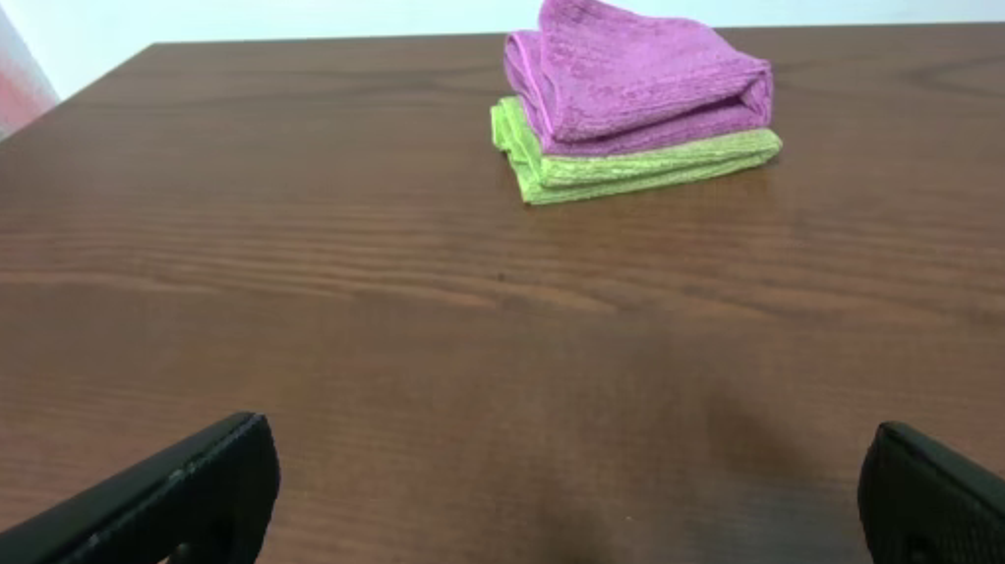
The longest visible dimension of the purple terry cloth at x=634, y=83 is 0.159m.
The real-world distance between the lime yellow-green terry cloth at x=561, y=177 and the purple terry cloth at x=634, y=83 is approximately 0.069m.
